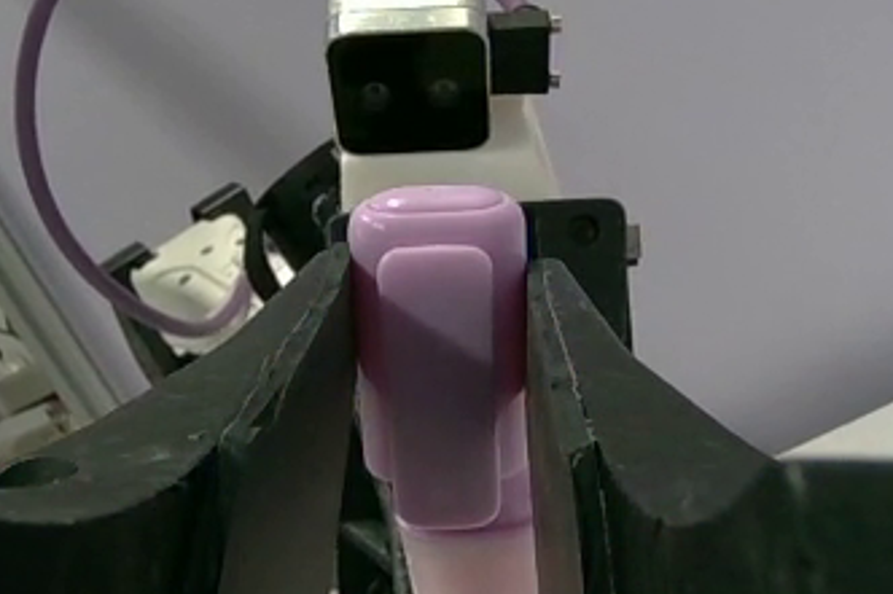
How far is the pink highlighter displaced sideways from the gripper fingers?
Right by 0.001 m.
